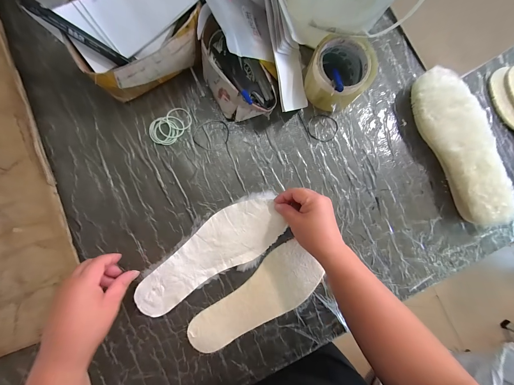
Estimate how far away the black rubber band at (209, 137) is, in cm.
40.1
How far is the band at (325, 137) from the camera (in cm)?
41.0
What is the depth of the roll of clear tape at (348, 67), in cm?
37.3
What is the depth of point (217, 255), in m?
0.37
